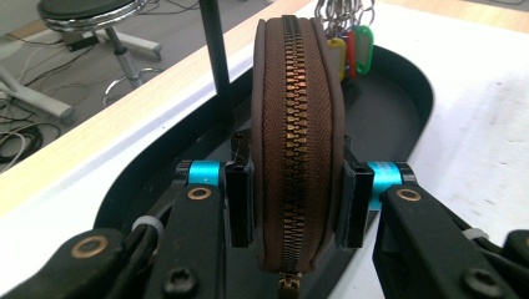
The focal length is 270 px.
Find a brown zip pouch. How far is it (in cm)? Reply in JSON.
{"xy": [298, 116], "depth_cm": 8.2}
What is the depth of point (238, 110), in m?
0.255
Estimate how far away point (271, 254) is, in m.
0.094
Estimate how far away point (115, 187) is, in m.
0.177
